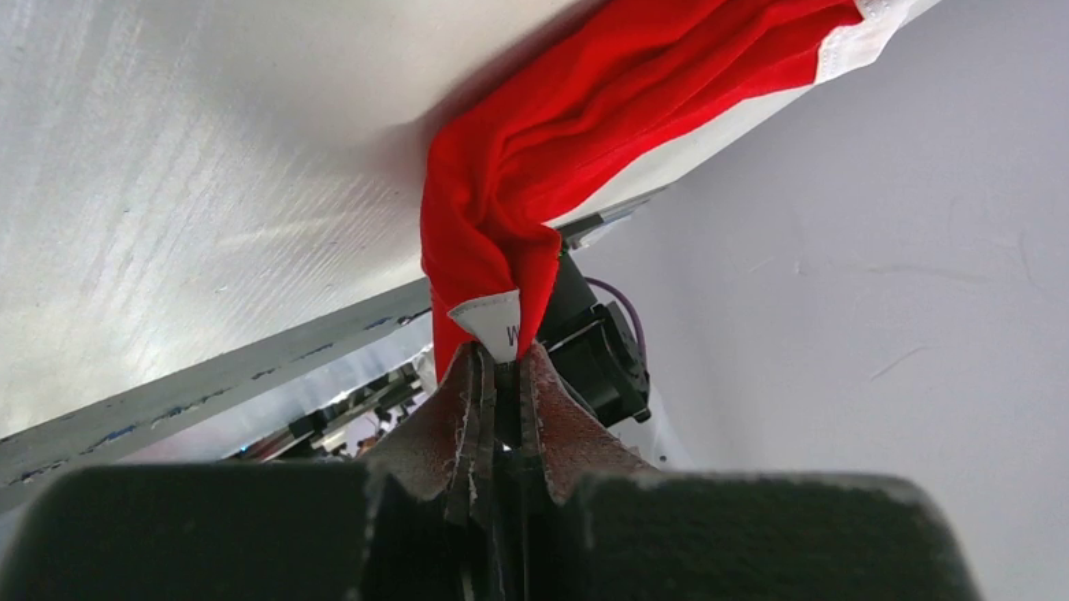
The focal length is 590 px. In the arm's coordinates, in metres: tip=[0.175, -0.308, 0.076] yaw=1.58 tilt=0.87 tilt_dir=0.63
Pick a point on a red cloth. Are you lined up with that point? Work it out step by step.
Red cloth: pixel (702, 39)
Spot straight below the gripper: (383, 185)
Offset right in the picture ≈ 0.080 m
Offset up in the picture ≈ 0.018 m
Picture right, in the arm's axes = (cos(yaw), sin(yaw)) = (cos(1.58), sin(1.58)) = (-0.009, 1.000)
Picture up, in the arm's axes = (-sin(yaw), cos(yaw)) = (-1.000, -0.009)
Move = offset right · picture right + offset up · picture up = 0.080 · (-0.009, 1.000) + 0.018 · (-1.000, -0.009) = (-0.019, 0.080) m
Target = tip + move = (0.175, -0.308) + (-0.019, 0.080) = (0.156, -0.228) m
Length of the move = √((-0.019)² + 0.080²) = 0.082 m
Lined up (within 0.02 m)? 0.082 ≥ 0.02, so no
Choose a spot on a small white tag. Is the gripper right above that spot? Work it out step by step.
Small white tag: pixel (485, 314)
Spot straight below the gripper: (383, 185)
Offset right in the picture ≈ 0.004 m
Offset up in the picture ≈ 0.020 m (as if seen from straight overhead; perspective puts the point's pixel below the landing spot)
Picture right, in the arm's axes = (cos(yaw), sin(yaw)) = (cos(1.58), sin(1.58)) = (-0.009, 1.000)
Picture up, in the arm's axes = (-sin(yaw), cos(yaw)) = (-1.000, -0.009)
Move = offset right · picture right + offset up · picture up = 0.004 · (-0.009, 1.000) + 0.020 · (-1.000, -0.009) = (-0.020, 0.004) m
Target = tip + move = (0.175, -0.308) + (-0.020, 0.004) = (0.155, -0.304) m
Length of the move = √((-0.020)² + 0.004²) = 0.02040 m
Lined up (within 0.02 m)? 0.02040 ≥ 0.02, so no
